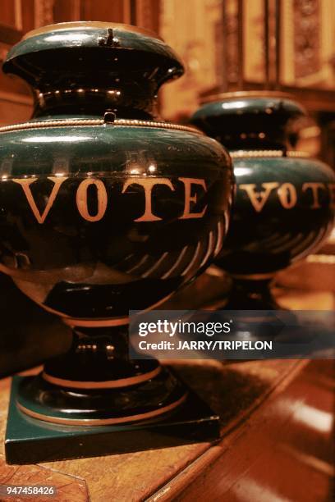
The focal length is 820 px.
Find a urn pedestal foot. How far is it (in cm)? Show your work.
Pixel: (101, 404)
Endpoints: (9, 411), (199, 399)
Size in the image = sqrt((199 - 9)**2 + (411 - 399)**2) = 190 px
True size ~ 21.1 cm
Depth = focal length * true size / size in the image = 820 * 21.1 / 190 = 91.1 cm
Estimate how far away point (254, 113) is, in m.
1.152
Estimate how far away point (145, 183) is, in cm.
82.9
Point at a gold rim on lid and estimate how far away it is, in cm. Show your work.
Pixel: (90, 26)
Endpoints: (28, 31), (159, 36)
Size in the image = sqrt((159 - 28)**2 + (36 - 31)**2) = 131 px
True size ~ 14.4 cm
Depth = focal length * true size / size in the image = 820 * 14.4 / 131 = 90.1 cm
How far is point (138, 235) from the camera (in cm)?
83.9
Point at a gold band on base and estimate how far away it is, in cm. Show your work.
Pixel: (102, 421)
Endpoints: (21, 411), (185, 398)
Size in the image = sqrt((185 - 21)**2 + (411 - 398)**2) = 165 px
True size ~ 18.1 cm
Depth = focal length * true size / size in the image = 820 * 18.1 / 165 = 90.0 cm
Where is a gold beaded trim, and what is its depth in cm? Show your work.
Pixel: (268, 153)
Endpoints: (230, 153), (309, 154)
Size in the image = sqrt((309 - 230)**2 + (154 - 153)**2) = 79 px
True size ~ 11.1 cm
Depth = focal length * true size / size in the image = 820 * 11.1 / 79 = 115.2 cm
